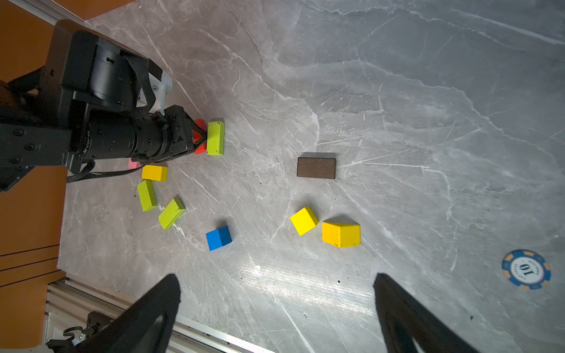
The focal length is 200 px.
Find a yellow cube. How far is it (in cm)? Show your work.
Location: (340, 234)
Edge pixels: (322, 234), (360, 236)
Apparent size = sqrt((360 - 322)^2 + (236 - 234)^2) = 38 px
Real size ≈ 5.4 cm
Distance = focal length * real size / apparent size = 200 * 5.4 / 38 = 28.4 cm
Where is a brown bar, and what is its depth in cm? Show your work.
Location: (312, 167)
Edge pixels: (297, 166), (335, 168)
Apparent size = sqrt((335 - 297)^2 + (168 - 166)^2) = 38 px
Real size ≈ 6.0 cm
Distance = focal length * real size / apparent size = 200 * 6.0 / 38 = 31.6 cm
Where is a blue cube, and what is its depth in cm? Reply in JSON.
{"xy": [218, 238], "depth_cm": 34.8}
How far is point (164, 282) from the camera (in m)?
0.086
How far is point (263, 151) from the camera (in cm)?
36.2
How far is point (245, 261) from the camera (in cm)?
35.8
